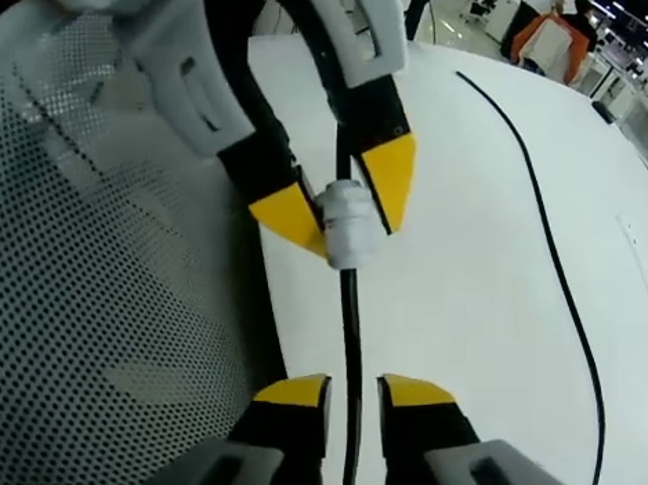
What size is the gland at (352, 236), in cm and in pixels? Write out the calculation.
Physical size: about 3.3 cm
Edges: (342, 180), (359, 267)
Size in pixels = sqrt((359 - 342)^2 + (267 - 180)^2) = 89 px
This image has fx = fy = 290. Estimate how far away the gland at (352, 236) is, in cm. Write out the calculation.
Depth = focal length * physical size / size in pixels = 290 * 3.3 / 89 = 10.8 cm
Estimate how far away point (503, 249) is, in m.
0.276
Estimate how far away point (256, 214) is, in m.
0.103
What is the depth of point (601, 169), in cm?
45.3
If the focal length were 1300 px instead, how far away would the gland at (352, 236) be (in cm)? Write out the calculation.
Depth = focal length * physical size / size in pixels = 1300 * 3.3 / 89 = 48.2 cm
